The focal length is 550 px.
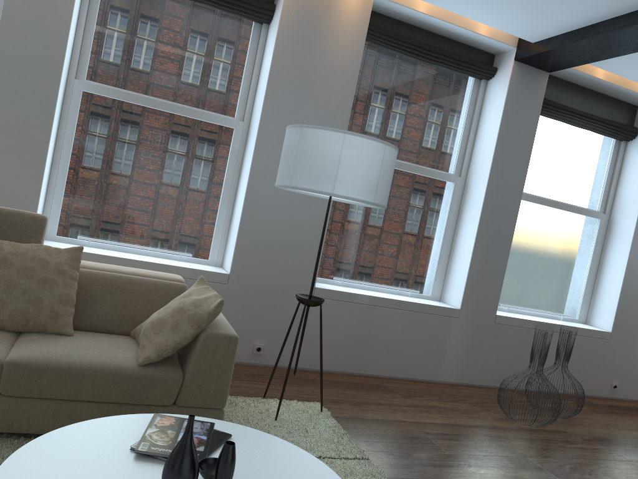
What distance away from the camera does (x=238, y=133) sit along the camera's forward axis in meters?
4.38

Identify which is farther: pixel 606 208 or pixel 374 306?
pixel 606 208

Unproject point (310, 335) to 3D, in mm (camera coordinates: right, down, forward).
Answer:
(-67, 772, 4429)

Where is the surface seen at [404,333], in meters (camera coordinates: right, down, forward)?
(0.73, 0.81, 4.72)

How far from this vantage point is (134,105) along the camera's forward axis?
4100mm

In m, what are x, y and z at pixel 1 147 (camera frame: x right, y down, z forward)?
(-2.04, -0.59, 3.55)

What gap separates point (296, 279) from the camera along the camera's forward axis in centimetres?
433

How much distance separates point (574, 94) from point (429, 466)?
4019mm

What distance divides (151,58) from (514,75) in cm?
304

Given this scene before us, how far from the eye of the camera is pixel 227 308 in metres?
4.17

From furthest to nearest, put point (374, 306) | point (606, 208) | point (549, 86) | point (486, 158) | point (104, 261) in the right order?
point (606, 208) > point (549, 86) > point (486, 158) > point (374, 306) > point (104, 261)

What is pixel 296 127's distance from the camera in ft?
10.4

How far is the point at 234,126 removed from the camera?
436cm

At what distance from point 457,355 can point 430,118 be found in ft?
7.00

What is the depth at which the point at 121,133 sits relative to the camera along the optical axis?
4089mm

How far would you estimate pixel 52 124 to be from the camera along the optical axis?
3.63 m

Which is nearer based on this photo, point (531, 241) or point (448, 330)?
point (448, 330)

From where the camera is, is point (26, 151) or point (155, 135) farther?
point (155, 135)

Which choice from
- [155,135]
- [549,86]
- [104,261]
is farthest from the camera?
[549,86]

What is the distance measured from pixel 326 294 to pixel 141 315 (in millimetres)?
1724

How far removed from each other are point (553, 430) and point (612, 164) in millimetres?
3029

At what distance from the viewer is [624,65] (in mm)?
4673

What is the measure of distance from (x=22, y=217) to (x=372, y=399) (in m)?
2.60
